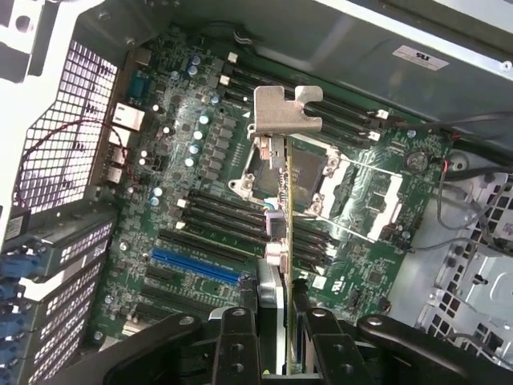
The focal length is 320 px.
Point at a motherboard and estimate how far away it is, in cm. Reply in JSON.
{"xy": [193, 190], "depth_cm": 29.6}
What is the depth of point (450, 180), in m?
0.323
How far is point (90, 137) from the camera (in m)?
0.242
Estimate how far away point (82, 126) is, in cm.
22.4
